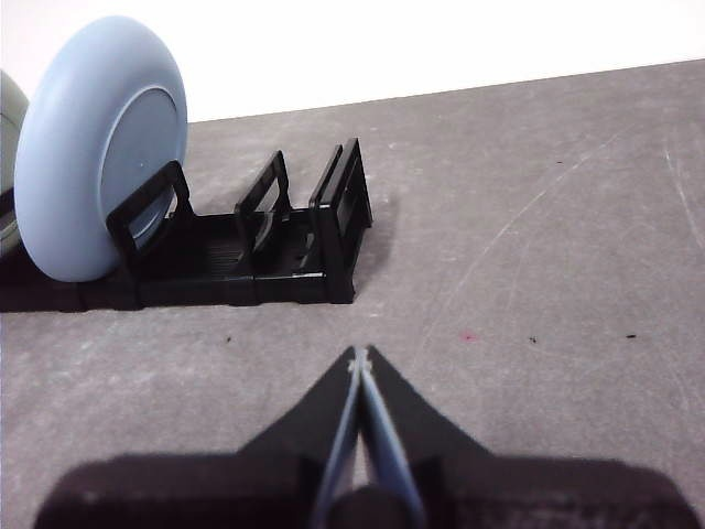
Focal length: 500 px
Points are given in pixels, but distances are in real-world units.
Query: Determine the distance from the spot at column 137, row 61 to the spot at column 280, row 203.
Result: about 15.4 centimeters
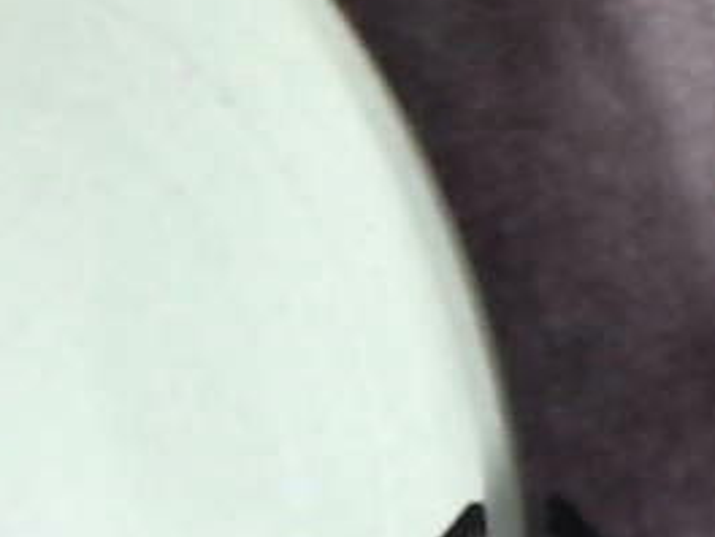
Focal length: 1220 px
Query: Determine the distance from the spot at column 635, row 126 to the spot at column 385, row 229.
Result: about 3.3 centimeters
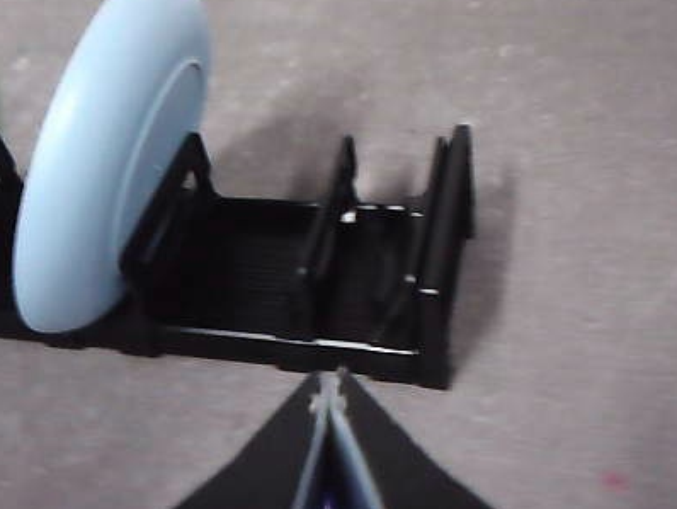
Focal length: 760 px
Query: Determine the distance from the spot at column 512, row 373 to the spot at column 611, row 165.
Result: about 16.8 centimeters
